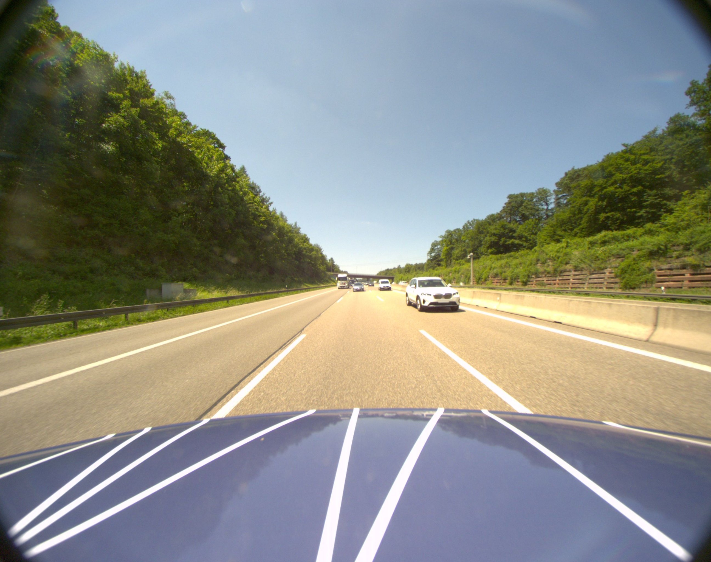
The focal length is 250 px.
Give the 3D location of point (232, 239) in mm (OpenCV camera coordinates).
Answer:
(-17332, -6101, 34825)

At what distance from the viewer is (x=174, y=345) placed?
23.7 ft

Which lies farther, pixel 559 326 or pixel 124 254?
pixel 124 254

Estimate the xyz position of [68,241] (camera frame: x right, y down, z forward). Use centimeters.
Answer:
(-1864, -272, 1615)

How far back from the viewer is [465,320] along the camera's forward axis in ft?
32.5

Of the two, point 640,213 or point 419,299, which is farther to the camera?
point 640,213

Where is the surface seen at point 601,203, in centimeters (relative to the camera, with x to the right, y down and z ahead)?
(4621, -1516, 4719)

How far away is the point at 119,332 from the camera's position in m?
9.68

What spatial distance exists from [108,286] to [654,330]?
22.0 m

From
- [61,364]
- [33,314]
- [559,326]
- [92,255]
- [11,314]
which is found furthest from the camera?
[92,255]

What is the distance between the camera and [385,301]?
64.2ft

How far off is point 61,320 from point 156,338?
3304mm

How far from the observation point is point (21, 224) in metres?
14.5

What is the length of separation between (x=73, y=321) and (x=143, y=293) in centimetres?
726

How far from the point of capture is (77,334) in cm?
873

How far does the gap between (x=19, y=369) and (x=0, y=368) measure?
0.55 metres

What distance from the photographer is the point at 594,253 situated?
31746 mm

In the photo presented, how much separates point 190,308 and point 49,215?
12.0 metres

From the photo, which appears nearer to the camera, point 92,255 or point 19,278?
point 19,278

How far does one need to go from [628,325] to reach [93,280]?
74.6 ft

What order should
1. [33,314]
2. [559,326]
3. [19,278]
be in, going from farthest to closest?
[19,278]
[33,314]
[559,326]

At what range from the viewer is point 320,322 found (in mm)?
10296

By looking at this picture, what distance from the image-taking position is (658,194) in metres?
43.3
